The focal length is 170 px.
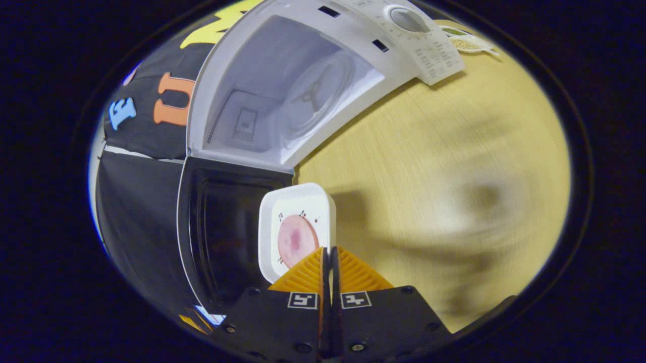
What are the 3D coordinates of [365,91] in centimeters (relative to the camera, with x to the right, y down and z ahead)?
(5.7, -14.5, 18.1)

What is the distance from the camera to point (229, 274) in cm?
20.7

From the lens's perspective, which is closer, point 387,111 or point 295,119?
point 387,111

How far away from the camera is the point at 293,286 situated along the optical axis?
0.267 feet

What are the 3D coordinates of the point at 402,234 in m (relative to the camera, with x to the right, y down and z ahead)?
(0.099, 0.071, 0.176)

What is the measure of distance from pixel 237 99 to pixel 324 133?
294 mm

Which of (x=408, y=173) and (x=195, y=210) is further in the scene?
(x=195, y=210)

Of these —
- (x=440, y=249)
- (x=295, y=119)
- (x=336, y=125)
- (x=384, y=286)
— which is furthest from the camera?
(x=295, y=119)

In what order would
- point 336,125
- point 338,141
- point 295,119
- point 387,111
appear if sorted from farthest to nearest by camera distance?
point 295,119
point 338,141
point 336,125
point 387,111

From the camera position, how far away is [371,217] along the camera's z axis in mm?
217

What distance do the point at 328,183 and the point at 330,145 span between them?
3.20 inches

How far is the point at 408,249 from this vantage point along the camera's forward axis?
0.546 feet

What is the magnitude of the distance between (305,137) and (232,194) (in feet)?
0.599

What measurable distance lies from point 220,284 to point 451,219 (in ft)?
1.198

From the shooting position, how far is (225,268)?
8.16 inches

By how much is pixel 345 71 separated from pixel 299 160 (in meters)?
0.226

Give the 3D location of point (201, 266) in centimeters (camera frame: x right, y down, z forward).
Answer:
(-21.2, 16.0, 18.0)

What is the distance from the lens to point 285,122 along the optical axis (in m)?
0.356

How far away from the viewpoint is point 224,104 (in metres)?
0.297

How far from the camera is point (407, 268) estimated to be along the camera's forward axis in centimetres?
16.0

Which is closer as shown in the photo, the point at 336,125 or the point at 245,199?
the point at 336,125

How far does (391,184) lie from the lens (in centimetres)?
19.9

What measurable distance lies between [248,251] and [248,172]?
0.175 metres
